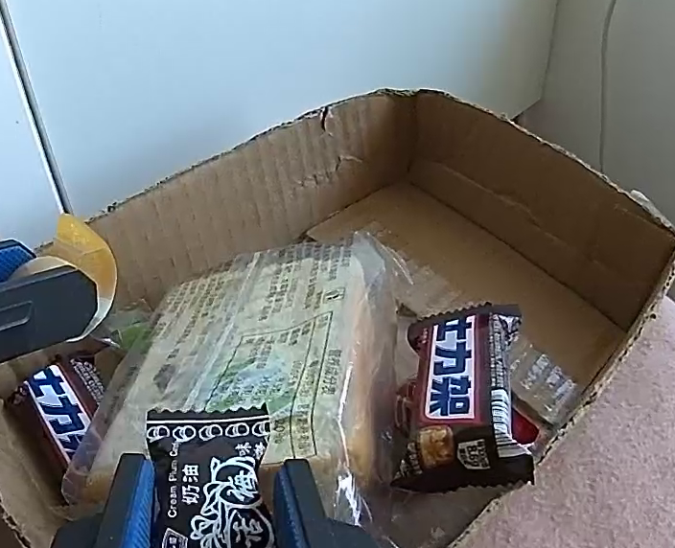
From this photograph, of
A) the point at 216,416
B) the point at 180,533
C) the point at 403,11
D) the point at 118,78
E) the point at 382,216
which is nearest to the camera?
the point at 180,533

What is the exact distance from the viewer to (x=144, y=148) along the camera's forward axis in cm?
29.9

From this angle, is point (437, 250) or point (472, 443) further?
point (437, 250)

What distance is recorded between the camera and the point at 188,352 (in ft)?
0.602

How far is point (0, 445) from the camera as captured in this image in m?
0.157

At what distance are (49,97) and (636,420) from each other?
0.299 m

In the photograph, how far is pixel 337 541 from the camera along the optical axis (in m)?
0.089

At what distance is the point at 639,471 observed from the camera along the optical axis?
213mm

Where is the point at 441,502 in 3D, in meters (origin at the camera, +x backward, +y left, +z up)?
(-0.198, -0.040, -0.079)

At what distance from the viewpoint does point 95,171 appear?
0.922ft

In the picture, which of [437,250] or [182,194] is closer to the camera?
[182,194]

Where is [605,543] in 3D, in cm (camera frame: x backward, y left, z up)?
(-19.1, -10.7, -9.6)

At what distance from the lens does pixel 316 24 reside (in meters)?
0.356

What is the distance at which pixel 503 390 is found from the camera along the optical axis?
0.517 ft

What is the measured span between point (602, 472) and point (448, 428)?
0.108m

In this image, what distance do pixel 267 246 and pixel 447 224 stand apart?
0.097 metres

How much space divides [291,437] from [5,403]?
13.1cm

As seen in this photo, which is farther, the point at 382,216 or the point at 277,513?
the point at 382,216

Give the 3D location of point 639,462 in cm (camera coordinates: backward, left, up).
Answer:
(-21.6, -13.0, -7.3)

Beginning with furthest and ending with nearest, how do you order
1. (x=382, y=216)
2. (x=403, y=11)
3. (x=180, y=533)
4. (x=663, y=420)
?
(x=403, y=11) → (x=382, y=216) → (x=663, y=420) → (x=180, y=533)

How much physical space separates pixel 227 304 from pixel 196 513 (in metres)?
0.102

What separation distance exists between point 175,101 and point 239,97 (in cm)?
4.6

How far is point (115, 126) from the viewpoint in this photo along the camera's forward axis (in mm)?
279
